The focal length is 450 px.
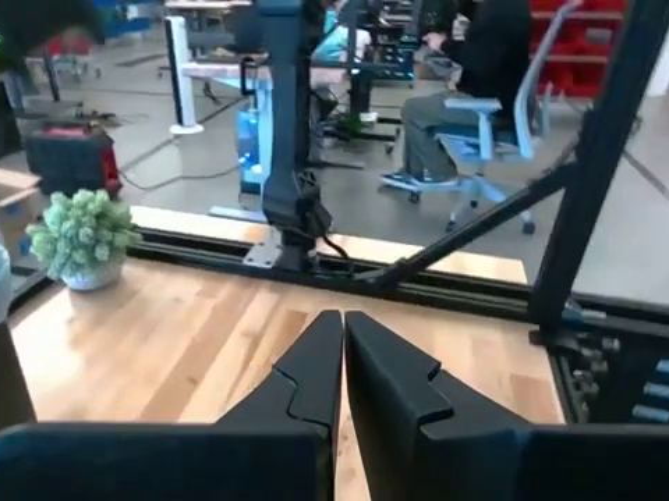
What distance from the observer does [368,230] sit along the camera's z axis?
2.42 m

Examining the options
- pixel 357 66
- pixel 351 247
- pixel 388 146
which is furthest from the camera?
pixel 388 146

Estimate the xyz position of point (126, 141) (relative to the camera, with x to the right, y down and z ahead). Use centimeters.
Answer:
(-169.2, -88.9, 353.3)

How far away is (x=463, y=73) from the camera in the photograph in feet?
6.86

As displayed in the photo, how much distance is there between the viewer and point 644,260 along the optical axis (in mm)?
2252

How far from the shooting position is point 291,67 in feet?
1.80

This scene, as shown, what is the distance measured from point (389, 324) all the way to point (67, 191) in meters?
2.58

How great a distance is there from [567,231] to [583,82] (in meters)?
3.53

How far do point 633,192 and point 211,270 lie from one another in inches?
121.79

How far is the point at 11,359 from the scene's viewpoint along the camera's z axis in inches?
13.23

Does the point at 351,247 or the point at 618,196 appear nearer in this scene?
the point at 351,247

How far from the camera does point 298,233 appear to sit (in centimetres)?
66.0

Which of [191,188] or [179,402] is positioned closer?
[179,402]

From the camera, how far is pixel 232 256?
0.74 metres

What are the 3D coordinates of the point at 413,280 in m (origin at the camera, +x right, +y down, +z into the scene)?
(0.120, 0.046, 0.709)

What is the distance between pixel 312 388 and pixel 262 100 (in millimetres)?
2158

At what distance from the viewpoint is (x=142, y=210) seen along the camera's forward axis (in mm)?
879

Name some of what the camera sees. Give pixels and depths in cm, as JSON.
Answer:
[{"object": "seated person", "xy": [482, 56], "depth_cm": 199.8}]
